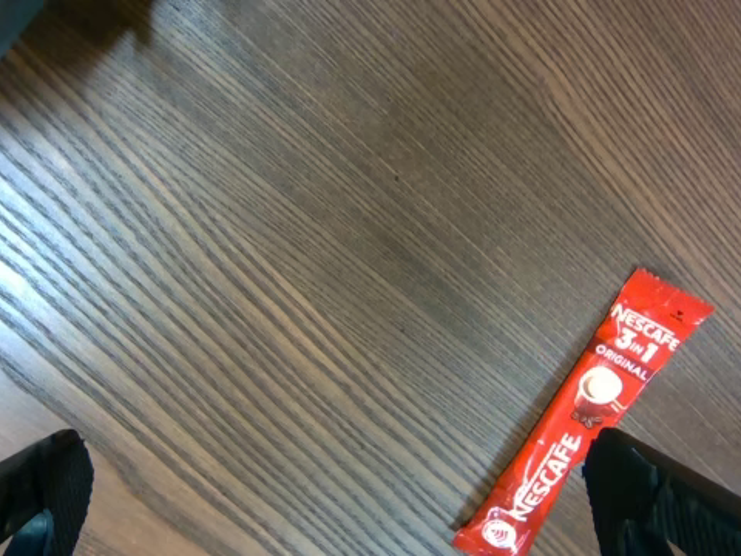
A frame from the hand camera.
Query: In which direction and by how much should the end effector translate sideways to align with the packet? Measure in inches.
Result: right 5
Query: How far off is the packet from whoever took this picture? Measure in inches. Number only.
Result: 9
